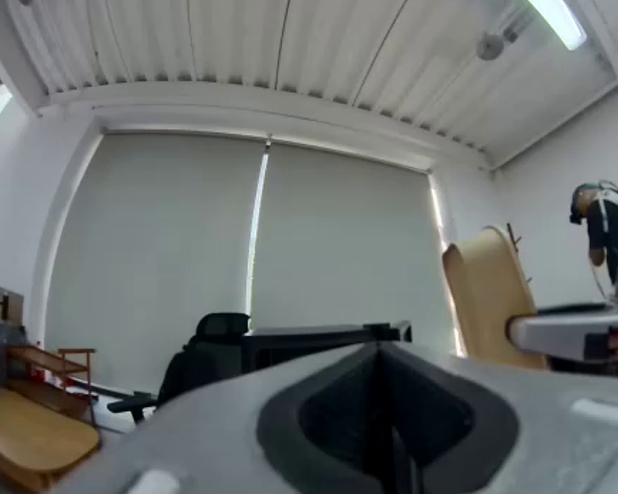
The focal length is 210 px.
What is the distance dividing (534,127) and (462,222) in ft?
5.376

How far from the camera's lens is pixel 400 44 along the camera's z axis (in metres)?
1.199

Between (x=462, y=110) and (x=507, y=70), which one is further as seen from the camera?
(x=462, y=110)

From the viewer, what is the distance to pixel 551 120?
47.04 inches

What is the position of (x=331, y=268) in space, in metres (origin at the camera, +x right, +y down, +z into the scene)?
(0.176, 0.176, 1.758)

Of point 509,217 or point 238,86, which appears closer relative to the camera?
point 238,86

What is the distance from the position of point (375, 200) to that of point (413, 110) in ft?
3.582

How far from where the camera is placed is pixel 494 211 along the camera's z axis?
2.022m

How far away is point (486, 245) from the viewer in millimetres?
142

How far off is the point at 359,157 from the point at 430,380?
2.358 m

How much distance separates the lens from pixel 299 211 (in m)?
1.863

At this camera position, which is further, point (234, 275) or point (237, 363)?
point (234, 275)

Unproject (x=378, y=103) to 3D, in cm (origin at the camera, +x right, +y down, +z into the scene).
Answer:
(62.8, -147.0, 183.3)

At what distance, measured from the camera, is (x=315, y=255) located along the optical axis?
5.808 ft

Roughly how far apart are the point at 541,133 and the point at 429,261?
7.086ft

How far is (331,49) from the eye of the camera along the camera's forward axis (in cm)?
136.2

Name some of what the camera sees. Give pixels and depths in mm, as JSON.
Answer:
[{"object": "container", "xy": [484, 295], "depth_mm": 136}]

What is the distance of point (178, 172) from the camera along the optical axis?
1.814 metres
